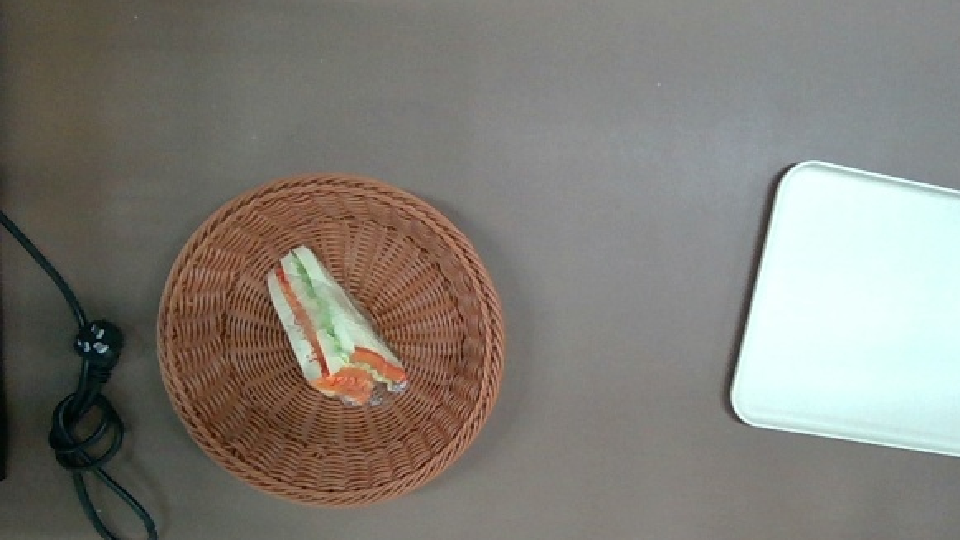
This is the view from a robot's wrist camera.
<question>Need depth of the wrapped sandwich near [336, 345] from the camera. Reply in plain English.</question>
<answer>Looks like 485 mm.</answer>
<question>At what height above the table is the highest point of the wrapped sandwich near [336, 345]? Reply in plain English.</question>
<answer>It reaches 129 mm.</answer>
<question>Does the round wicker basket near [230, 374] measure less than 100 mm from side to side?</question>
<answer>no</answer>
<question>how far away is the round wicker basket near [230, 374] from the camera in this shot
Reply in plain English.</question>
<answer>Maybe 580 mm.</answer>
